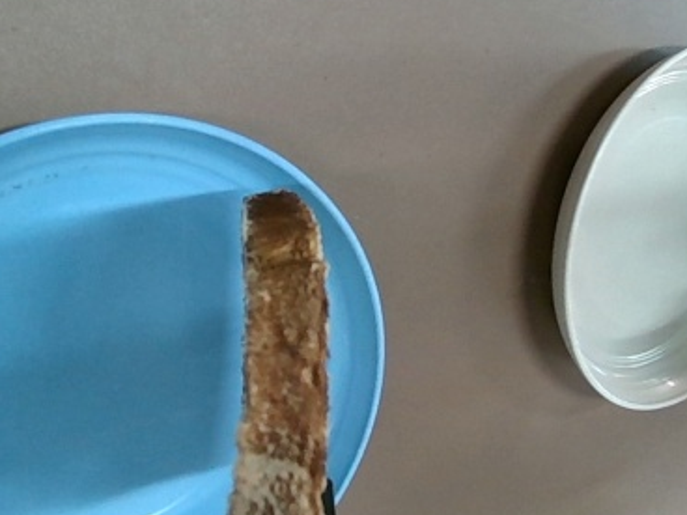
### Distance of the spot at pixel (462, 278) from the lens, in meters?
About 0.337 m

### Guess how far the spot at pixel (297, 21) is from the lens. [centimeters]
About 26.2 cm

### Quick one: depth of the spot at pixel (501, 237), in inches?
About 13.5 in

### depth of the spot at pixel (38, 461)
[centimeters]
About 24.2 cm

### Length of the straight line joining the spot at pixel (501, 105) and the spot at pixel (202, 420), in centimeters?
About 18.6 cm

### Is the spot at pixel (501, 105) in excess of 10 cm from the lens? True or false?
True

